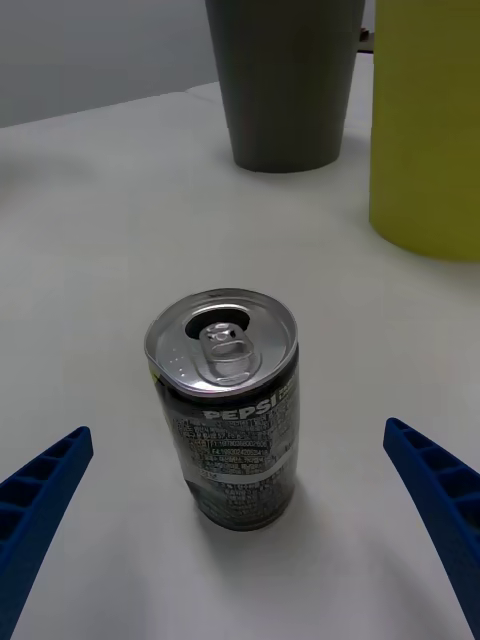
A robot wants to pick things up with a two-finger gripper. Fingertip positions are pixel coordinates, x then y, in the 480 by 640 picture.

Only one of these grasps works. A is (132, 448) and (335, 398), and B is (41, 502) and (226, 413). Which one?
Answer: A

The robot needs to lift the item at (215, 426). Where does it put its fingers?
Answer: [[133, 401], [321, 374]]

